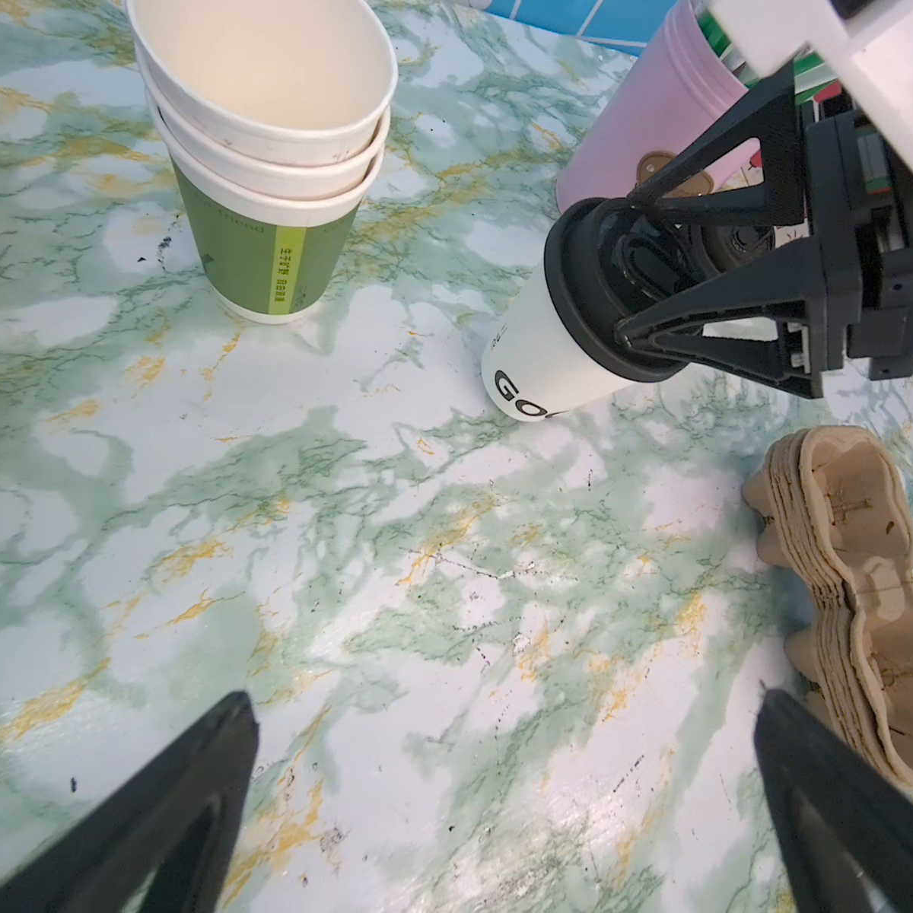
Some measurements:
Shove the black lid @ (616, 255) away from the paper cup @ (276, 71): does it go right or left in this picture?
right
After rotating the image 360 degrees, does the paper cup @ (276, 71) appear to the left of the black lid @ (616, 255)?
yes
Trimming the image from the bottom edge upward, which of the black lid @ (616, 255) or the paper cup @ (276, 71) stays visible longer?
the paper cup
